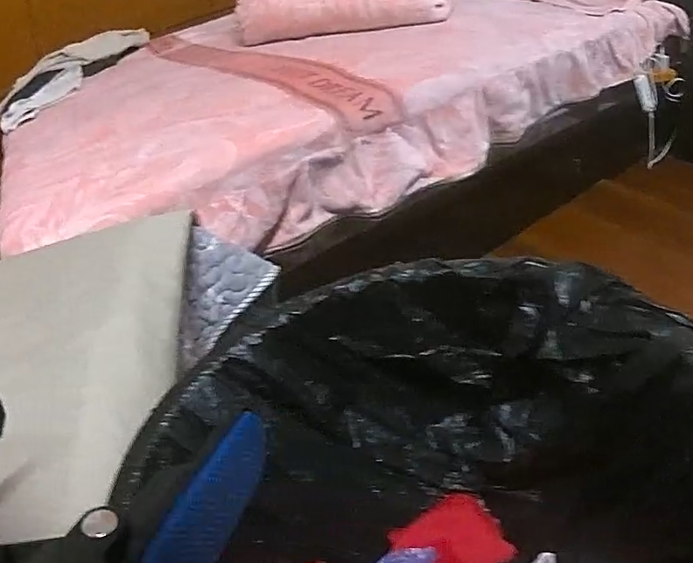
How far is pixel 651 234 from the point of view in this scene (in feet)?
3.822

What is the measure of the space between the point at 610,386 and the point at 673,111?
1.505m

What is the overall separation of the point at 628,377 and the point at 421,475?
180 millimetres

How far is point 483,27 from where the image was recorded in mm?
1231

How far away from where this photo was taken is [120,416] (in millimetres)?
346

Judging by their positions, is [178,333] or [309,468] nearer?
[309,468]

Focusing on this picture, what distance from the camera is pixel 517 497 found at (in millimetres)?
354

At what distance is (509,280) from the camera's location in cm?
32.5

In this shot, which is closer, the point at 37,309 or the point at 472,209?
the point at 37,309

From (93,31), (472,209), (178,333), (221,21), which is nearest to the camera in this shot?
(178,333)

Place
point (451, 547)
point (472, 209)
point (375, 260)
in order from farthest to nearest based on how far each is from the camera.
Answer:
point (472, 209), point (375, 260), point (451, 547)

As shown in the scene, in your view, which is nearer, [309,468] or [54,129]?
[309,468]

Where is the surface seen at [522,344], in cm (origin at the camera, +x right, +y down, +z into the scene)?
(10.9, 4.0, 32.3)

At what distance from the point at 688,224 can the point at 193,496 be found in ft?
4.622

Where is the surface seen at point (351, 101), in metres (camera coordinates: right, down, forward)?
(0.000, -0.317, 0.923)

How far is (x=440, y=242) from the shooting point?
110.4 centimetres

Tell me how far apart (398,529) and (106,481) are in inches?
7.88

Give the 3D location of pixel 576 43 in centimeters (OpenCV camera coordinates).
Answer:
(54.2, -59.3, 114.2)

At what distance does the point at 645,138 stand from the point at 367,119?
98.7 cm

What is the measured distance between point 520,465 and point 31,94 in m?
1.832

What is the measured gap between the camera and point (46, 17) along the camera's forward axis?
259.4cm

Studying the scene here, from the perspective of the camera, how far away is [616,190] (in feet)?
4.420

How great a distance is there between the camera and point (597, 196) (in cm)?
133.8
